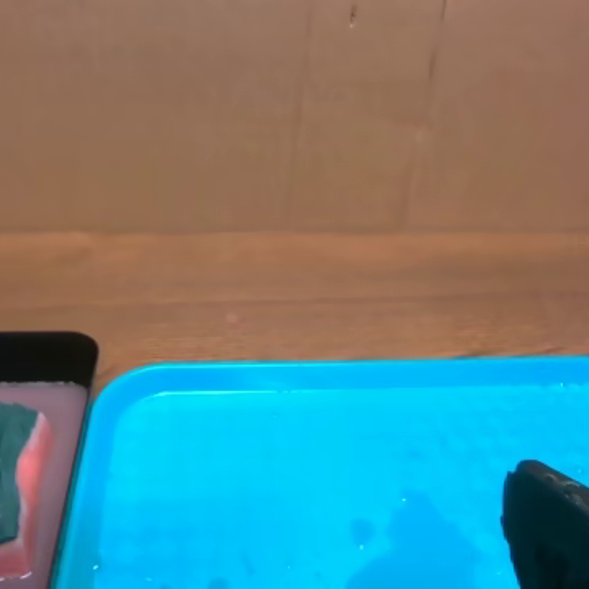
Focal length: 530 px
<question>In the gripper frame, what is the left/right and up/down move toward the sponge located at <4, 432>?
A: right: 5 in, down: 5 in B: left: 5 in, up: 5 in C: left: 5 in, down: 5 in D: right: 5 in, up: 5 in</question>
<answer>C: left: 5 in, down: 5 in</answer>
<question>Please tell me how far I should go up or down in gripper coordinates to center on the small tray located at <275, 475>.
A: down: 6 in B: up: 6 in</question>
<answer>A: down: 6 in</answer>
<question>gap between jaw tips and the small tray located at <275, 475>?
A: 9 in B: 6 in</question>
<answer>A: 9 in</answer>
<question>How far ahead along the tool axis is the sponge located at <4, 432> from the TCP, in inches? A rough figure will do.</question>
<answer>6 in</answer>
